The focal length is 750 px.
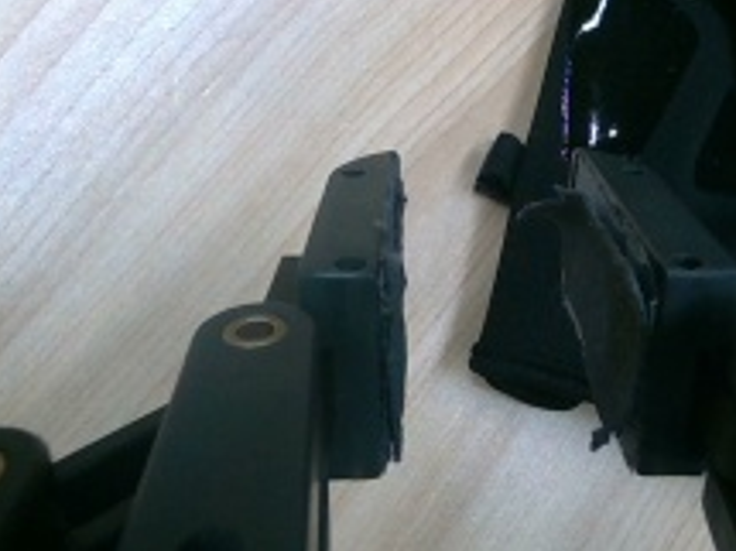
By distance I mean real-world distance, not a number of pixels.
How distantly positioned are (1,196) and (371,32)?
84 mm

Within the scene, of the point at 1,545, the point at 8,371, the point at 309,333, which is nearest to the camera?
the point at 1,545

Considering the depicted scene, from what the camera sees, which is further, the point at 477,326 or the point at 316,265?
the point at 477,326

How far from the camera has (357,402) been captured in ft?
0.285

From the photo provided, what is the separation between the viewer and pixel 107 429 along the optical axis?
0.492 ft

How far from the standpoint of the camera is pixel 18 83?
6.18 inches

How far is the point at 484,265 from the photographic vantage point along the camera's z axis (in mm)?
162

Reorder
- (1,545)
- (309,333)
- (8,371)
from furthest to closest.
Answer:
(8,371) → (309,333) → (1,545)

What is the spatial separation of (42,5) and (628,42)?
0.417 feet

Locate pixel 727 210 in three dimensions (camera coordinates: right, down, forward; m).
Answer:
(0.078, -0.014, 0.154)

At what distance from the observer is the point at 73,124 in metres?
0.157

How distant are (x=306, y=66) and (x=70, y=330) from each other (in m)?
0.073

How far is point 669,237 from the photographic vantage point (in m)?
0.082

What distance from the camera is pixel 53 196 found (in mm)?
155

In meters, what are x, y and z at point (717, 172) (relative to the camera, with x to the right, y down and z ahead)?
(0.076, -0.022, 0.155)

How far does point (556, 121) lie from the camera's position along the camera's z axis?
0.522 feet

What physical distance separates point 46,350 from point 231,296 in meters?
0.036

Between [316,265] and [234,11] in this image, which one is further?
[234,11]

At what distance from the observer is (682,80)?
158mm

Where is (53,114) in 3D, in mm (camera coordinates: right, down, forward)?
(-64, -33, 157)

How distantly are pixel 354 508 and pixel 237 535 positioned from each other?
102 mm

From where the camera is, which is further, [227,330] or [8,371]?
[8,371]

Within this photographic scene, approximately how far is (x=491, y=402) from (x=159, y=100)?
95 millimetres
